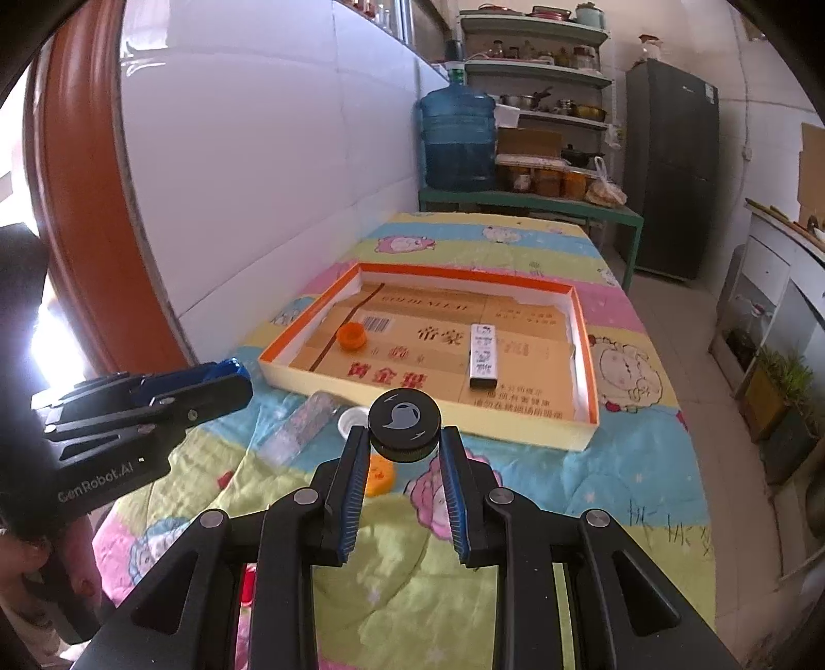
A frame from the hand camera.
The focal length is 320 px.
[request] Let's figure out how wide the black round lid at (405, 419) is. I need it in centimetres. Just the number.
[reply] 2.8
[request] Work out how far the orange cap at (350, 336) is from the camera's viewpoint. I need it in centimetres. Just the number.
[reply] 33.0
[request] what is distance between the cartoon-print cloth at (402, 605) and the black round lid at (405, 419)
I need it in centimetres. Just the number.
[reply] 12.3
